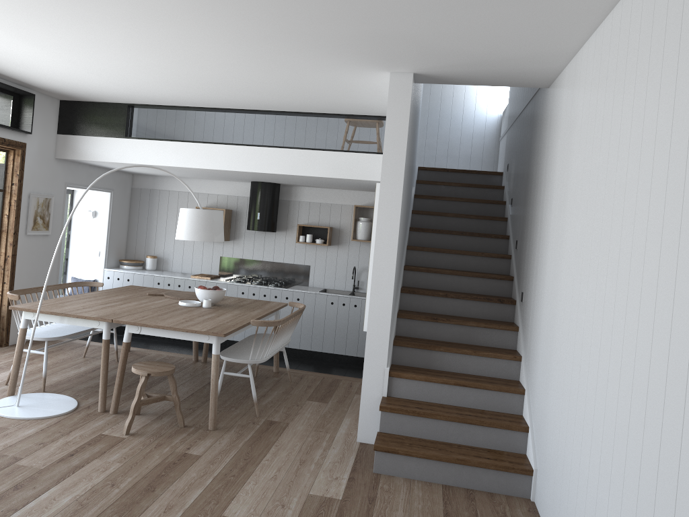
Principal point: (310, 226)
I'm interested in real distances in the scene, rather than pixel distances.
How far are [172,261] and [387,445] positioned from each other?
5.53 meters

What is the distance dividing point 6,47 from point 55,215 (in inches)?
110

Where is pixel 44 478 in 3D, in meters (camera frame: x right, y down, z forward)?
(-1.57, 1.49, 3.52)

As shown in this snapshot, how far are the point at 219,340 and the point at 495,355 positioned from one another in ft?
7.08

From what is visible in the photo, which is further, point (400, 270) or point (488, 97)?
point (488, 97)

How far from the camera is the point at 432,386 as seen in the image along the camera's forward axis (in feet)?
14.7

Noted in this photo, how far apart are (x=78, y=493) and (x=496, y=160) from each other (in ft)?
20.9

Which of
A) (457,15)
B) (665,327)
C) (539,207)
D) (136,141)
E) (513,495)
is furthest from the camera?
(136,141)

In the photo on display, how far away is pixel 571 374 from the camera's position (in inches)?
124

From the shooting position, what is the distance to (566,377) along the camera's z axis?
3.27 meters

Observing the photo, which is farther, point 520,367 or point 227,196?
point 227,196

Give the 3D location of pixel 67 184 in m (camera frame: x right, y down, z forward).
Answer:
(-3.01, -0.52, 7.37)

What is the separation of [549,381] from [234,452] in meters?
2.16

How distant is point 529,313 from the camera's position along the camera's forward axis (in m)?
4.55

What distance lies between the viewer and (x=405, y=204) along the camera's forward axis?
5.19 meters

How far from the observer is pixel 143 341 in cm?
801

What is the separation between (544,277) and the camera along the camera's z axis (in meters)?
4.11

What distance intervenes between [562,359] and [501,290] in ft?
6.83

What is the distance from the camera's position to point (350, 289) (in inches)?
326

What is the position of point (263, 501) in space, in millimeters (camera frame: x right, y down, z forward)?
(-268, 1602, 3471)

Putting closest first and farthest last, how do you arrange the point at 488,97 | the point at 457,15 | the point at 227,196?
the point at 457,15 → the point at 488,97 → the point at 227,196

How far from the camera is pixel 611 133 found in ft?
9.25
